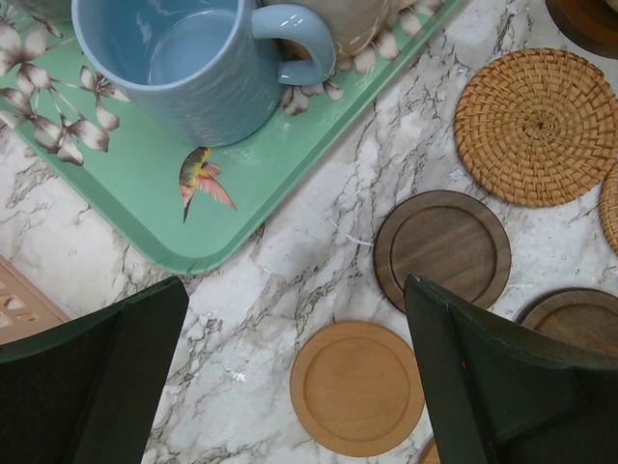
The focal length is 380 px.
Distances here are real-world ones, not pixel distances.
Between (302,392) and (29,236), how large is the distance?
0.776ft

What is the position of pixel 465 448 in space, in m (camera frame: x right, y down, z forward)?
(0.038, 0.053, 0.094)

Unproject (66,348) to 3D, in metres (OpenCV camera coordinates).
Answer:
(-0.052, 0.023, 0.079)

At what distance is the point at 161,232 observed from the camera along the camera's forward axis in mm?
272

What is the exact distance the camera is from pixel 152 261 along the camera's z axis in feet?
0.838

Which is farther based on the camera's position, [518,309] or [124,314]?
[518,309]

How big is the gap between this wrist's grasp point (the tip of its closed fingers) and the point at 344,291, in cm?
11.8

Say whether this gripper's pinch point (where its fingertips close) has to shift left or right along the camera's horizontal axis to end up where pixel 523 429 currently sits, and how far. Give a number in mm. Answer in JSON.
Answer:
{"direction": "right", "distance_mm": 46}

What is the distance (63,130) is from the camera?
0.928 ft

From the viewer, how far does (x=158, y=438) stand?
0.269 m

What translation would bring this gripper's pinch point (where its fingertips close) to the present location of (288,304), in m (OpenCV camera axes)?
(-0.010, 0.029, 0.116)

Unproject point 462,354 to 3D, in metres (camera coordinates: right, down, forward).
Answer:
(0.038, 0.030, 0.095)

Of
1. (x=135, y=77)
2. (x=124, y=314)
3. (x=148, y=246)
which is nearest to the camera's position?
(x=124, y=314)

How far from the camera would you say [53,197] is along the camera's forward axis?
285 mm

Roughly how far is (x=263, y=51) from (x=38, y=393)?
0.661 feet

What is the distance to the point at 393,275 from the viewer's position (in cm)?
25.4

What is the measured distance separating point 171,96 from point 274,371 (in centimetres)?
18.6

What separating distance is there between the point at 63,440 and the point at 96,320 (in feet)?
0.094

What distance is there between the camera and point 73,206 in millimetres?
283

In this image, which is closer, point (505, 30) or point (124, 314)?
point (124, 314)

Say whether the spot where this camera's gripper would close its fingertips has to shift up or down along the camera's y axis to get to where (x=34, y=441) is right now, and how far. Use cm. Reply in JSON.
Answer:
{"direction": "down", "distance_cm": 1.9}

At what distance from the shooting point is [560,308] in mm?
242

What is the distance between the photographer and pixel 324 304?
0.263 metres

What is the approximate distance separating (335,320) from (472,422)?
174mm

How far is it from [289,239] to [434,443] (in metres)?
0.168

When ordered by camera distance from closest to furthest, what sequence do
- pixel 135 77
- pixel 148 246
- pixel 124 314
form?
pixel 124 314 → pixel 135 77 → pixel 148 246

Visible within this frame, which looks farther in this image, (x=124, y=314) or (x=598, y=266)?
(x=598, y=266)
